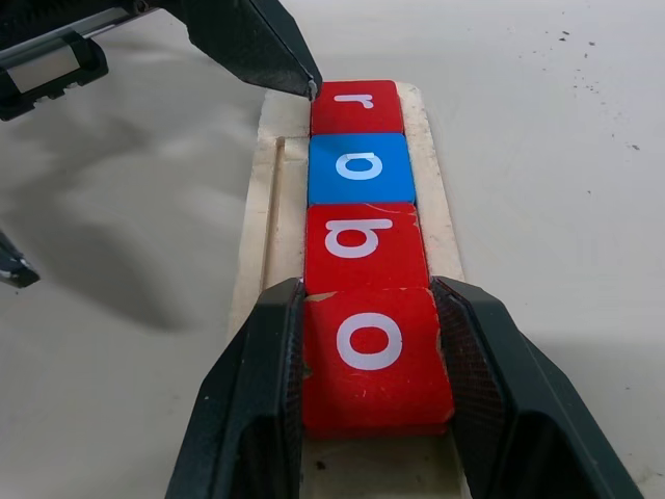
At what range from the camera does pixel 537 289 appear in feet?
0.393

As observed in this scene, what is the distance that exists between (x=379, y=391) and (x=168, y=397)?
0.057 meters

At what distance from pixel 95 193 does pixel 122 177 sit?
0.011 m

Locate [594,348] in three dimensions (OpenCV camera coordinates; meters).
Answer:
(0.071, 0.027, 0.109)

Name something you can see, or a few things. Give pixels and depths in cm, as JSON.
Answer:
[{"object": "wooden tray", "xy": [266, 207], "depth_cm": 13.2}]

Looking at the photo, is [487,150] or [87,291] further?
[487,150]

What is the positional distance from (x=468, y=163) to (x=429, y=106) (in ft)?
0.122

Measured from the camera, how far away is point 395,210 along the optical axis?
0.119 metres

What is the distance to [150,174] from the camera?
0.502ft

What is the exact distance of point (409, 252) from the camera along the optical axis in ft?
0.353

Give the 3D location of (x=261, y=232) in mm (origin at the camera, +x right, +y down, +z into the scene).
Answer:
(-21, -5, 126)

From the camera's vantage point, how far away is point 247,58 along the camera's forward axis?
11.8 centimetres

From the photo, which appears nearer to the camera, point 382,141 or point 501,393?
point 501,393

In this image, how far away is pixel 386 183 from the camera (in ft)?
0.415

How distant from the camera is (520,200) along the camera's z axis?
141 mm

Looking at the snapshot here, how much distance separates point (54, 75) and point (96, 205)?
4.5cm

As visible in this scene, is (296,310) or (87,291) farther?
(87,291)

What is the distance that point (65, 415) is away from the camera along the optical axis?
0.103 metres
